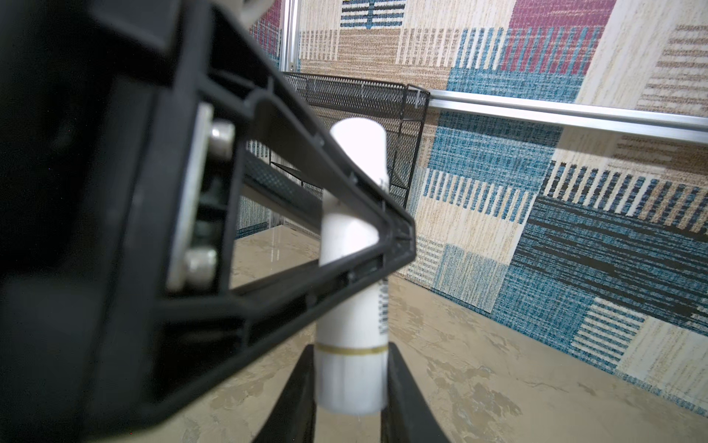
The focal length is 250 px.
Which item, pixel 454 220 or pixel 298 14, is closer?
pixel 454 220

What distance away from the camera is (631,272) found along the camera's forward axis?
42.7 centimetres

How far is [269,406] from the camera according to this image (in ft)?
0.954

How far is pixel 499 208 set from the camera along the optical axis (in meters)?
0.510

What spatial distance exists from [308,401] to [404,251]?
0.165ft

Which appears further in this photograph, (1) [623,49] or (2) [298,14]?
(2) [298,14]

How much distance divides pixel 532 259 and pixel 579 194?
137 mm

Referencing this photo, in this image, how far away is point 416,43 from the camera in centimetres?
51.9

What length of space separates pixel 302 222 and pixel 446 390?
0.367 meters

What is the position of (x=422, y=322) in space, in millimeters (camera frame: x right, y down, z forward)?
(136, 183, 469)

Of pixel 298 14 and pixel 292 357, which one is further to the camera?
pixel 298 14

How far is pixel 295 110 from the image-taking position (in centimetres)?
5.7

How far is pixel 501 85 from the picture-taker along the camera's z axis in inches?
18.24

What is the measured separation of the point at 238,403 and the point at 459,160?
1.764 ft

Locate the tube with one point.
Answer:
[358,154]

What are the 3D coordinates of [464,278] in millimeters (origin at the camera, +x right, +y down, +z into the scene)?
(260, 128, 566)

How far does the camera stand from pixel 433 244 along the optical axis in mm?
589

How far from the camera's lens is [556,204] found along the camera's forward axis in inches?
18.21
